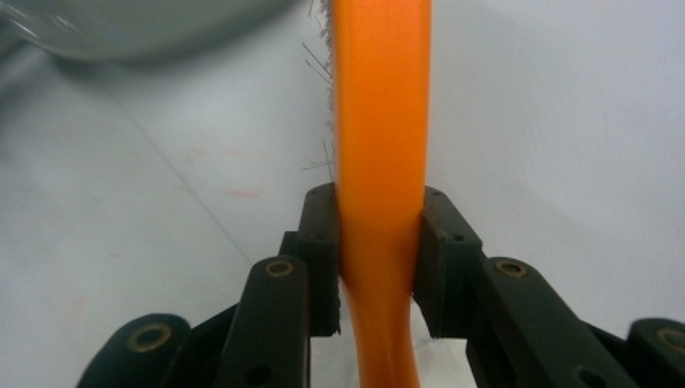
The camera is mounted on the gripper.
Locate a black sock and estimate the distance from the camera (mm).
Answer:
not in frame
Quick one: depth of the point at [558, 118]? Measure in mm. Number only.
Answer:
162
What's the z-distance of the point at [606, 170] from the camera? Measure in mm. Number only.
Answer:
152
How far off is the handle from whoever took this picture? Measure in mm. Number only.
Answer:
84
